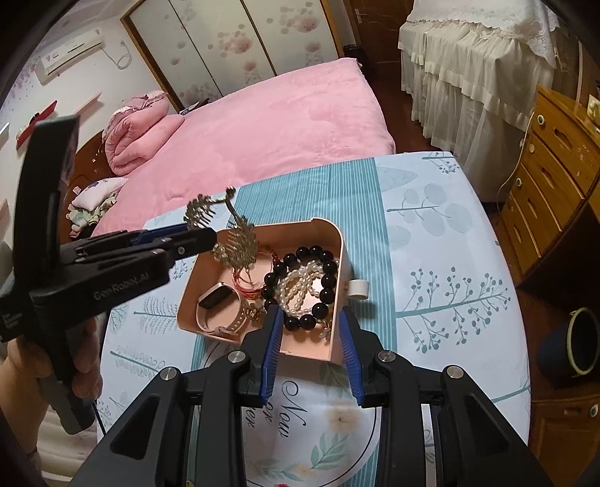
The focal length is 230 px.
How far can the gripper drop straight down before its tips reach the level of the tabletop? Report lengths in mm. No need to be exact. 92
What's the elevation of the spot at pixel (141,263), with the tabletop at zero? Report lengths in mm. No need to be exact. 165
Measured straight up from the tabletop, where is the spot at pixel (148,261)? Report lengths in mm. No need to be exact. 162
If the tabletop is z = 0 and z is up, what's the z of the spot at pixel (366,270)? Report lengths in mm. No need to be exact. 0
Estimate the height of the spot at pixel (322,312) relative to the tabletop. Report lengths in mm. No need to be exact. 23
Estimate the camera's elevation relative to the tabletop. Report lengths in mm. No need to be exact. 215
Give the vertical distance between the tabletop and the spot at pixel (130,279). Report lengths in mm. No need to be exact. 166
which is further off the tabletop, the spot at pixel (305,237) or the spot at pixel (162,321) spot at pixel (305,237)
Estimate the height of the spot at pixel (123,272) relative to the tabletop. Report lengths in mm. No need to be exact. 171
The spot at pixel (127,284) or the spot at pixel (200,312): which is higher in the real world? spot at pixel (127,284)
